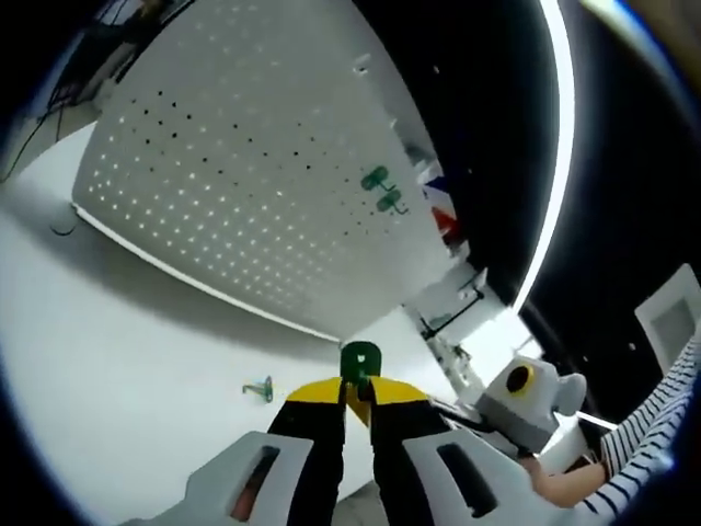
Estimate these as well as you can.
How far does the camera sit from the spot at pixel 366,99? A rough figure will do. approx. 23 cm
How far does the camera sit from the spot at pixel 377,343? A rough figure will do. approx. 89 cm
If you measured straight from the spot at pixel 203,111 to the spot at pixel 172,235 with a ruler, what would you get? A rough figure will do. approx. 17 cm
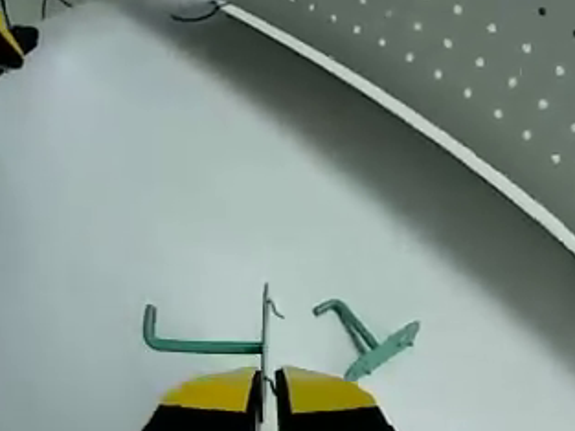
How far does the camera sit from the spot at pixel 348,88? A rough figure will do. approx. 31 cm
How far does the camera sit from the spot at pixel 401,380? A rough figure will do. approx. 17 cm
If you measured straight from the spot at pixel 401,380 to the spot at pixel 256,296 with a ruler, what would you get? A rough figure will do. approx. 9 cm
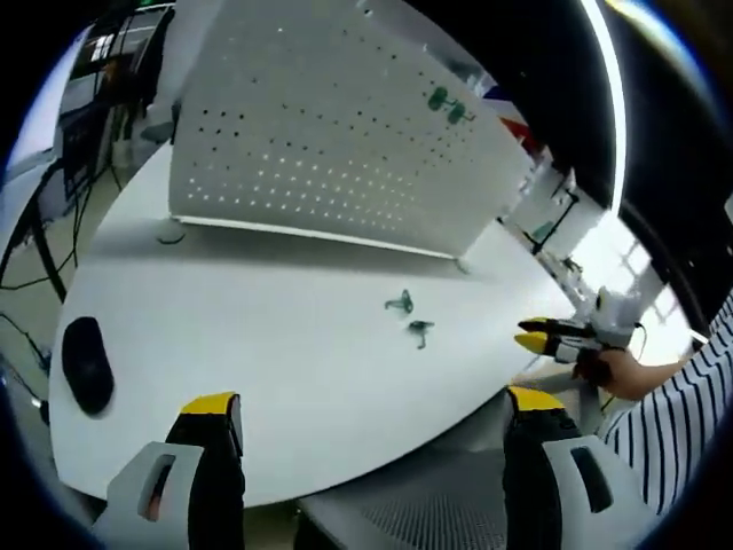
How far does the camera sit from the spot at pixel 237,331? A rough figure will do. approx. 24 cm
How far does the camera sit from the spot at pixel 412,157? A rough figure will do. approx. 38 cm
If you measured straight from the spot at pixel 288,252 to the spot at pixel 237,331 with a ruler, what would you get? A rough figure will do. approx. 17 cm
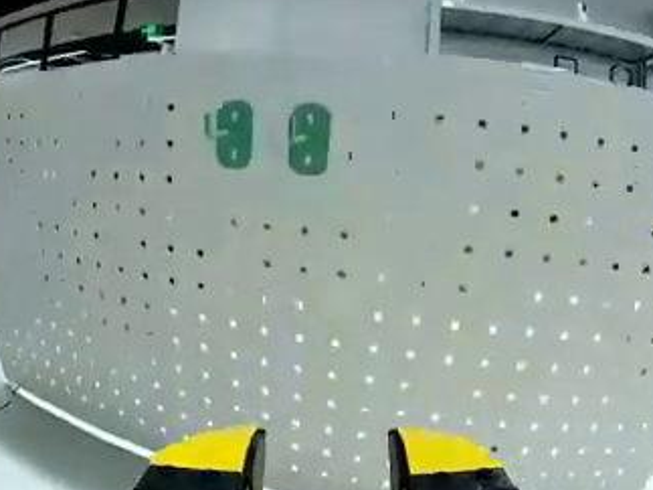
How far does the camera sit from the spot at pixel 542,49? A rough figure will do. approx. 227 cm
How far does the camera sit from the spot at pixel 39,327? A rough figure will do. approx. 37 cm
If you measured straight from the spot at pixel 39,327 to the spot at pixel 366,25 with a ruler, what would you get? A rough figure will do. approx. 261 cm
